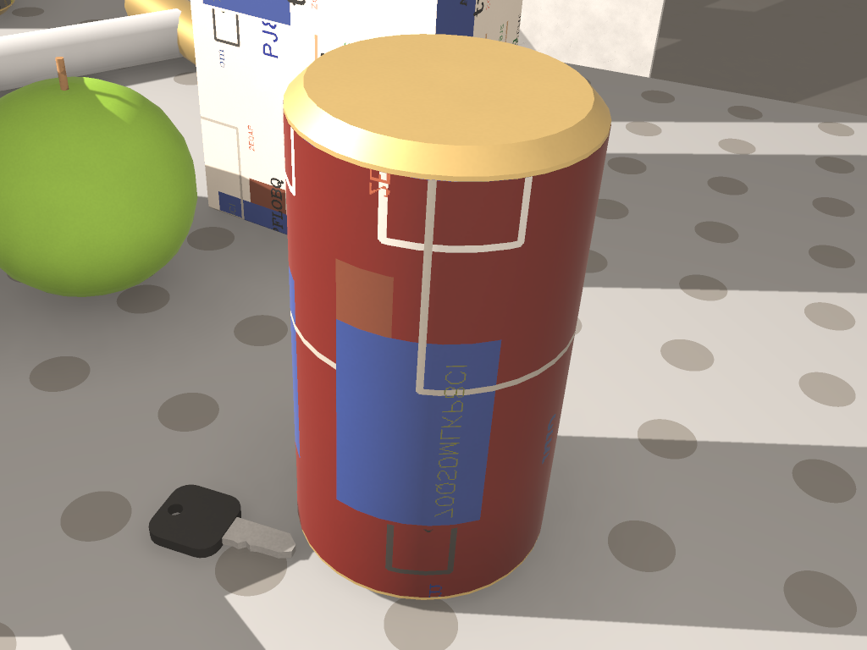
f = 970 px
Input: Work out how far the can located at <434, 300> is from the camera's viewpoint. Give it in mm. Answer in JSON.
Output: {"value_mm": 184}
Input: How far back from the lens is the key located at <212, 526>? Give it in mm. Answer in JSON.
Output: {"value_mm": 251}
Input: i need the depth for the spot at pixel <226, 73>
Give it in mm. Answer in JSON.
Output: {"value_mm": 354}
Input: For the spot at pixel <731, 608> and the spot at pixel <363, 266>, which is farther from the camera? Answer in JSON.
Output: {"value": "spot at pixel <731, 608>"}
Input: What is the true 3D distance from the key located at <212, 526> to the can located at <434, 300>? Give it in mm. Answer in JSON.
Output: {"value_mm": 105}
